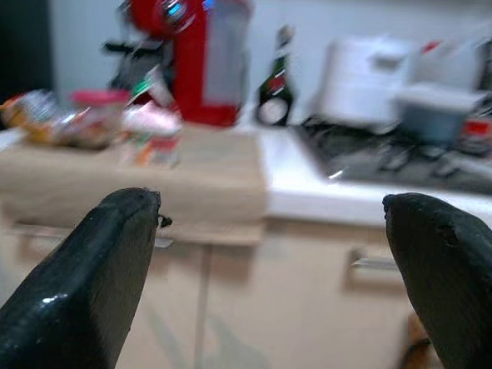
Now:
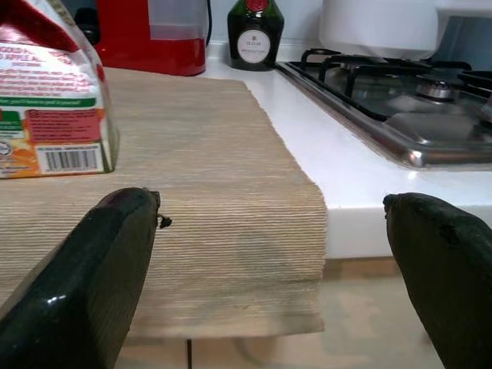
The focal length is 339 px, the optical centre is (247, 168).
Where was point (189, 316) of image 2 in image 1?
[201, 232]
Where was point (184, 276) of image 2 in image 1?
[201, 210]
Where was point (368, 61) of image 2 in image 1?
[346, 127]
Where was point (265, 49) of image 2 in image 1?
[280, 114]
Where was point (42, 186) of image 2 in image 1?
[149, 167]
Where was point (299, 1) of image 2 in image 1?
[310, 82]
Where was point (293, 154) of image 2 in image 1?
[265, 171]
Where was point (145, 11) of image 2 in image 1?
[201, 88]
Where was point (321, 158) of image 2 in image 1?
[279, 174]
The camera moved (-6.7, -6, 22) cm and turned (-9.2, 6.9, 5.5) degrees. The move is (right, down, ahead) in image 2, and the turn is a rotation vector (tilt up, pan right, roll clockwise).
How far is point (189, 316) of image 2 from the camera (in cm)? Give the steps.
Match in image 1: (201, 232)
Lens distortion: small
Without the rotation = (201, 232) rotated by (9.2, -6.9, -5.5) degrees = (164, 184)
Parallax in y = 184 - 316 = -132 px
Pixels from centre = 184 - 168 = 16 px
Depth = (focal length * move down - pixels from centre * move ahead) / parallax = (339 * (-6) - 16 * 22) / (-132) = (-2034 - 352) / (-132) = -2386 / (-132) = 18.1 cm
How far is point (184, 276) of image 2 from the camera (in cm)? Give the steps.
Match in image 1: (201, 210)
Lens distortion: small
Without the rotation = (201, 210) rotated by (9.2, -6.9, -5.5) degrees = (161, 162)
Parallax in y = 162 - 276 = -114 px
Pixels from centre = 162 - 168 = -6 px
Depth = (focal length * move down - pixels from centre * move ahead) / parallax = (339 * (-6) - (-6) * 22) / (-114) = (-2034 - (-132)) / (-114) = -1902 / (-114) = 16.7 cm
